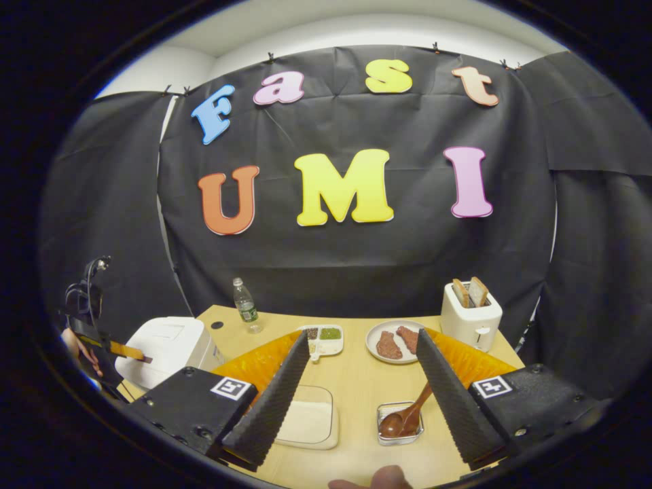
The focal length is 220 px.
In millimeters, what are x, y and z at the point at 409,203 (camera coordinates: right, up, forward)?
(298, 172, 737)

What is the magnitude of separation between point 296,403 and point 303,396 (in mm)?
33

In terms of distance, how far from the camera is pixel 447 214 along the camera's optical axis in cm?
70.3

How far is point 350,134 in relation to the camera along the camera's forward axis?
75.1 cm

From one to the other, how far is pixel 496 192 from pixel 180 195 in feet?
4.643

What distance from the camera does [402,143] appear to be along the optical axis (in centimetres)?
71.3

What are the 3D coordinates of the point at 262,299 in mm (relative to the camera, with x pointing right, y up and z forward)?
(-288, -273, 911)

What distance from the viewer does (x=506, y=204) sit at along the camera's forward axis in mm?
626

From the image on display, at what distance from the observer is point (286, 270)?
86.6 cm

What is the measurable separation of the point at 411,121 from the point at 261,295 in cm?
104.2

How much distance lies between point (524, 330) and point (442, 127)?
118.2 centimetres

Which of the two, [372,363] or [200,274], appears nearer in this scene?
[372,363]

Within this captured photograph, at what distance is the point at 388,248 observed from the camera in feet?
2.540

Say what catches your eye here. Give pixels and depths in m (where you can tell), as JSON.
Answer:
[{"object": "chopstick holder", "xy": [400, 428]}, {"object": "bench", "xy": [358, 401], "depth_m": 0.370}]

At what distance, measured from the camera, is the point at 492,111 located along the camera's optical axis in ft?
1.841

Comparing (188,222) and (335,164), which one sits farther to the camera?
(188,222)

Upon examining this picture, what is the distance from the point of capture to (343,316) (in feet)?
2.793

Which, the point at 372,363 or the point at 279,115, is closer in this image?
the point at 372,363
